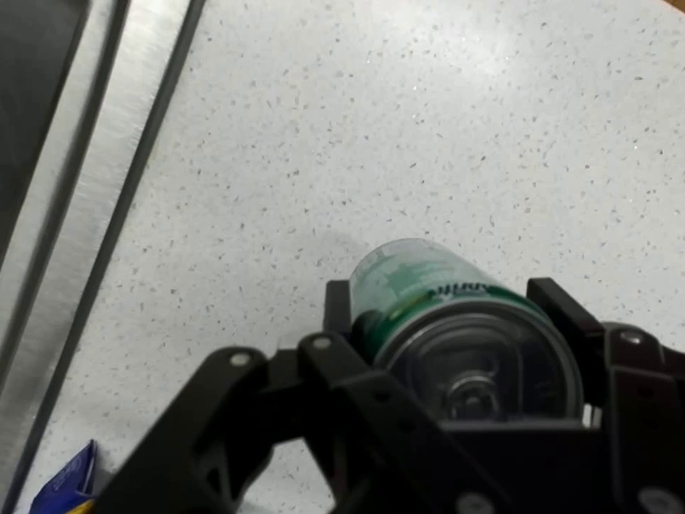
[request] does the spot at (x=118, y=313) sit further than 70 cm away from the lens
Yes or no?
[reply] no
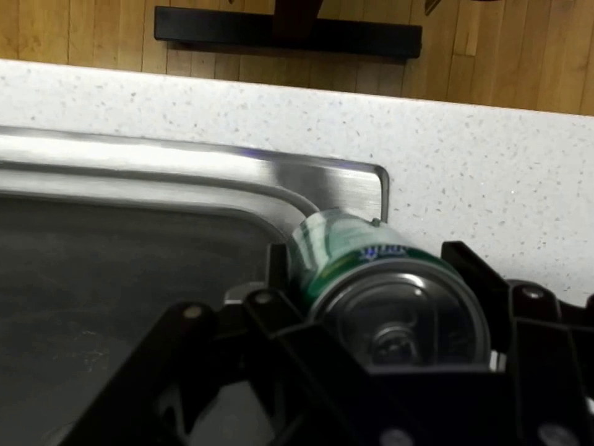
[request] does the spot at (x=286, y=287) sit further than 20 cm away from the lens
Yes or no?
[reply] no
